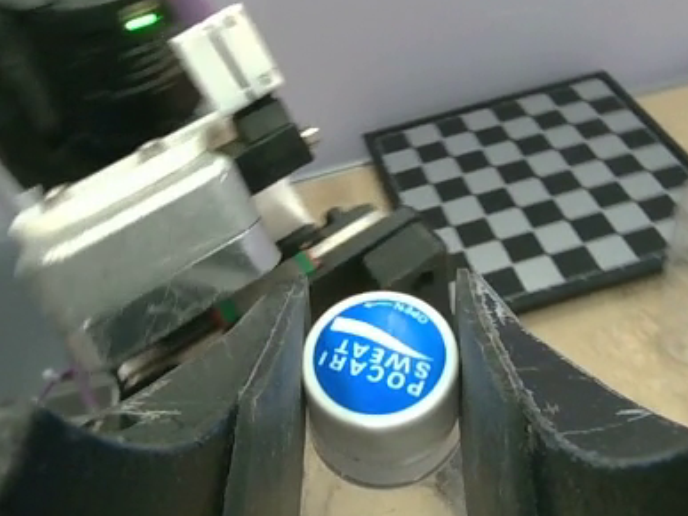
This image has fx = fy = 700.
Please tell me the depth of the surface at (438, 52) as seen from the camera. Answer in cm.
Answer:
Estimated at 79.1 cm.
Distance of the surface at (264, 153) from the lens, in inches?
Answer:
That's 5.3 in.
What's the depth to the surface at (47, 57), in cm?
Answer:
It's about 17.8 cm away.
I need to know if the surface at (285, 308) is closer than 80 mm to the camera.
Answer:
No.
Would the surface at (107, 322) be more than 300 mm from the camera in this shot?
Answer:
No.
